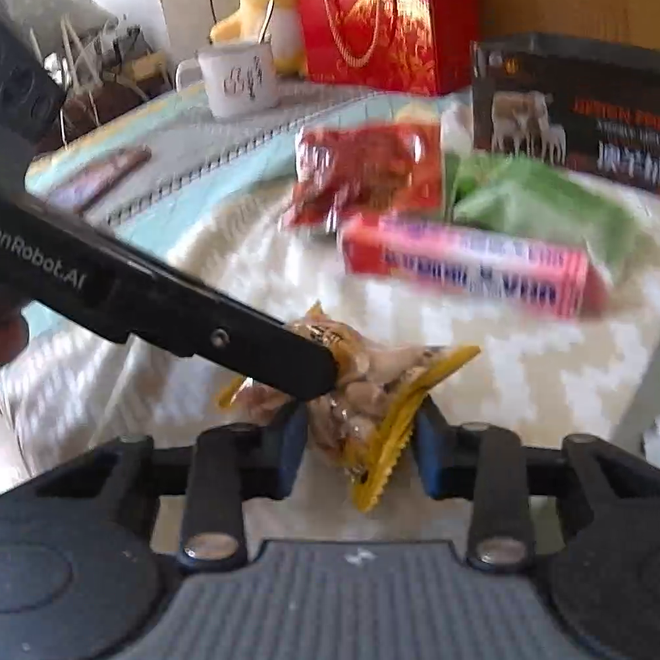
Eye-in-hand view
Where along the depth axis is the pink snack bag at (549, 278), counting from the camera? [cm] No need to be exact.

Approximately 20 cm

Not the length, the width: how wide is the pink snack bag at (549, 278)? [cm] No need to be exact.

Approximately 3 cm

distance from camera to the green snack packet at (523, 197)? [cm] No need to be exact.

Approximately 23 cm

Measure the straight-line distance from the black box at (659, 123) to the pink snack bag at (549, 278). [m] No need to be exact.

Approximately 0.16 m

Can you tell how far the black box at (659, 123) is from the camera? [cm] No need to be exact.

Approximately 25 cm

